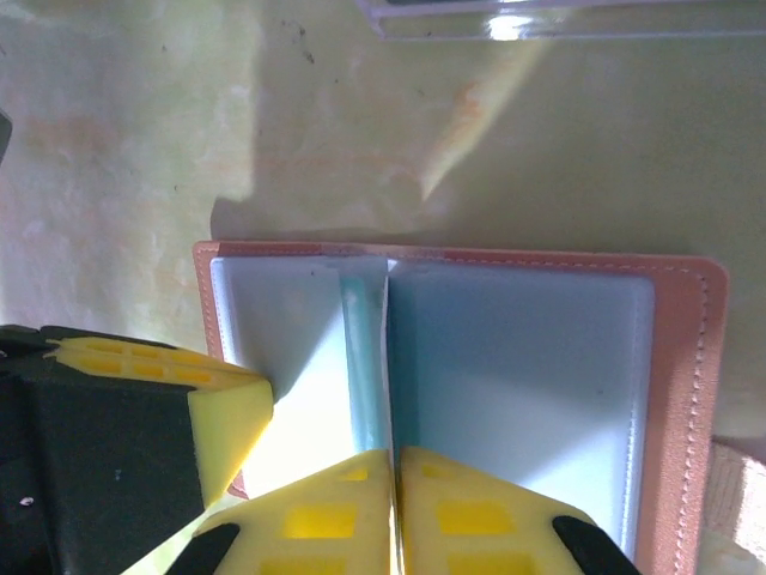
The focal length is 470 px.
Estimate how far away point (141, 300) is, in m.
0.208
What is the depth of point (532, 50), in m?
0.100
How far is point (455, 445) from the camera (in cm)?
12.9
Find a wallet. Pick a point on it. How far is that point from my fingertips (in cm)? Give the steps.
Where the fingertips would meet: pixel (395, 470), depth: about 9.3 cm
Wallet: pixel (557, 371), depth: about 11.0 cm
Forward = object depth - fingertip depth = 11.0 - 9.3 = 1.7 cm
Right of the fingertips: about 3.9 cm
Down from the fingertips: about -1.7 cm
Straight-line distance = sqrt(forward^2 + right^2 + down^2) = sqrt(1.7^2 + 3.9^2 + (-1.7)^2) = 4.6 cm
